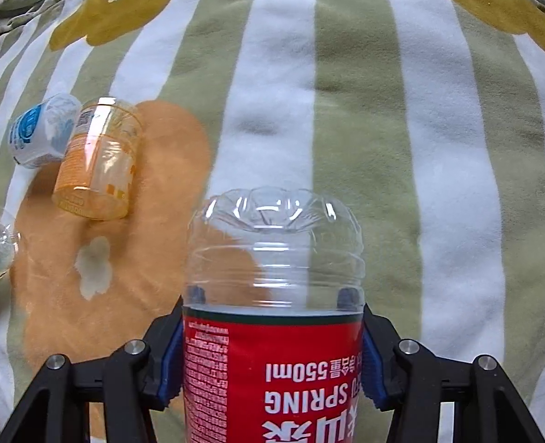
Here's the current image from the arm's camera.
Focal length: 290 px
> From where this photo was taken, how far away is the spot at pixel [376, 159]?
19.1 cm
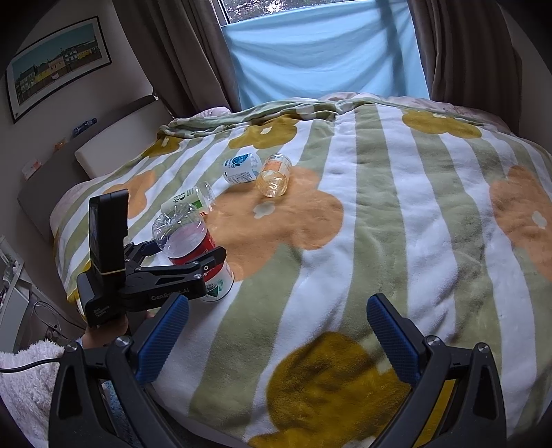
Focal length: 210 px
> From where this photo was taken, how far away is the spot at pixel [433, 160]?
32.9 cm
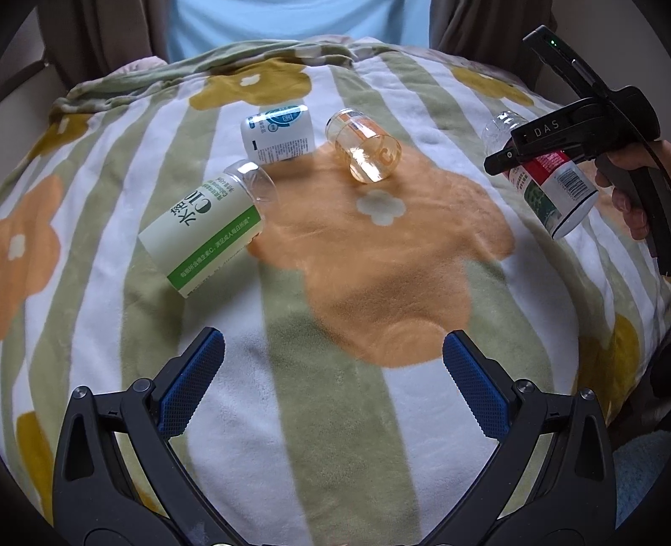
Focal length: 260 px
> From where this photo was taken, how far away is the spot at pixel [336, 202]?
24.7 cm
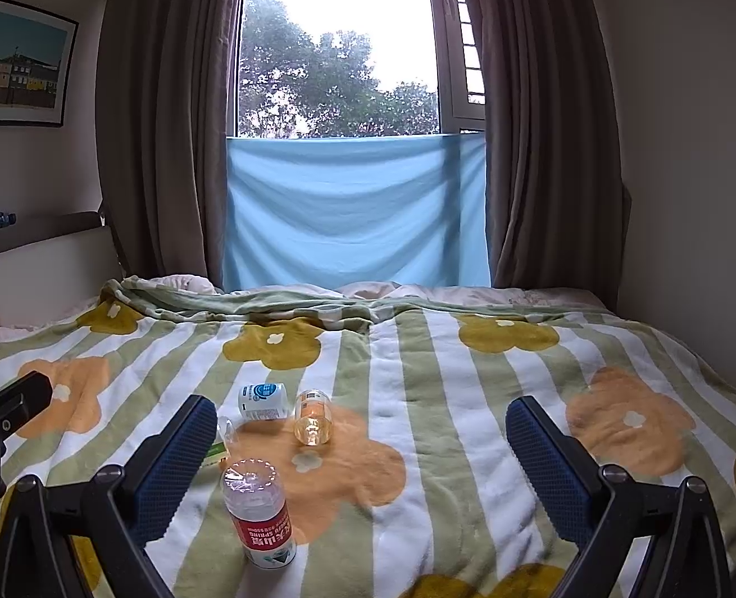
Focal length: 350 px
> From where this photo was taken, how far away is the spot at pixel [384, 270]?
138.7 cm
